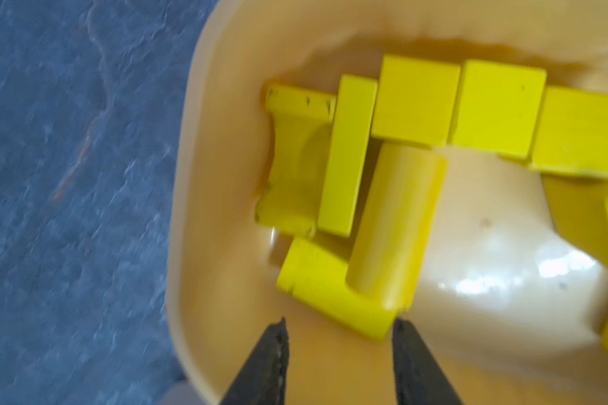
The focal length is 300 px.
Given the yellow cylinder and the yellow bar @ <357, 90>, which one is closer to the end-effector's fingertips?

the yellow cylinder

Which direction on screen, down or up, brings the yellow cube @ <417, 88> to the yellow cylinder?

down

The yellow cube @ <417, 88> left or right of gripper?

right

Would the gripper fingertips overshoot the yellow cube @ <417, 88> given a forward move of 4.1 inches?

yes

